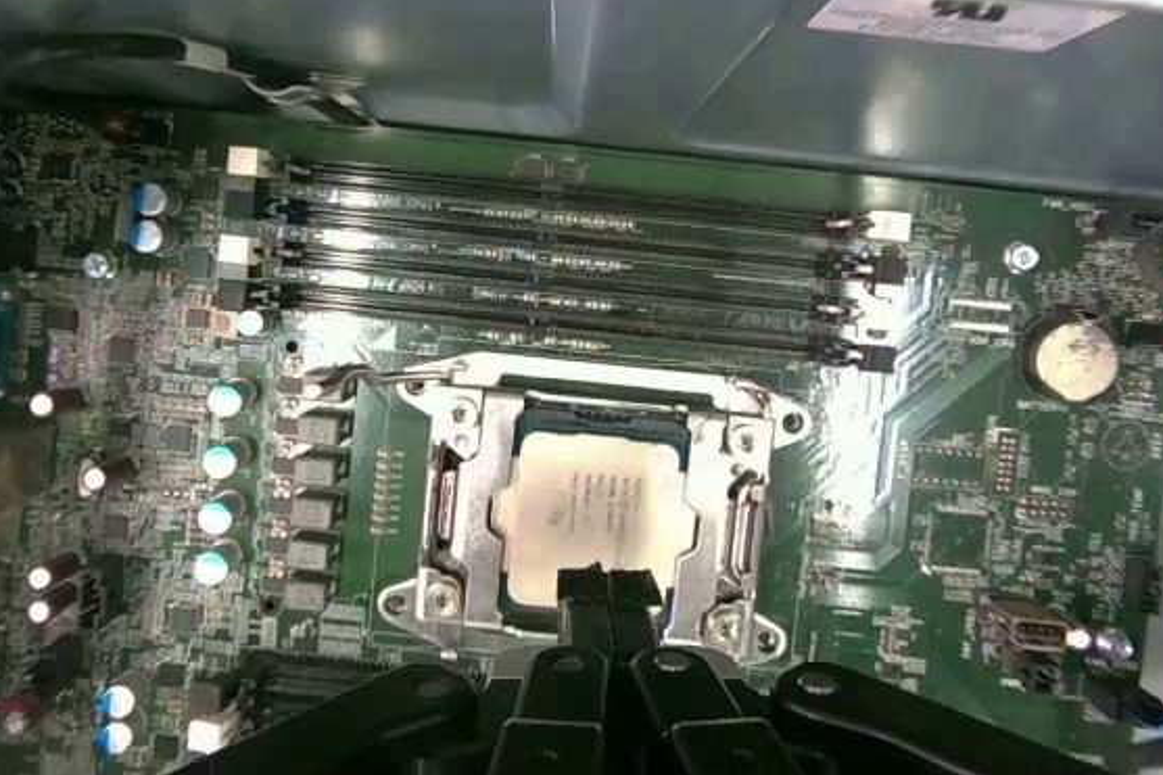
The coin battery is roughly 24 millimetres across.
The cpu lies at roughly 201 millimetres from the camera.
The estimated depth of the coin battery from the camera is 201 millimetres.
